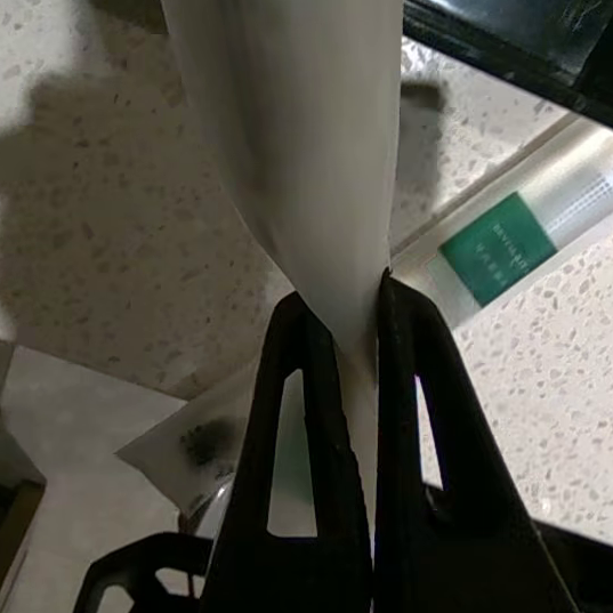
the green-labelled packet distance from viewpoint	22.1cm.
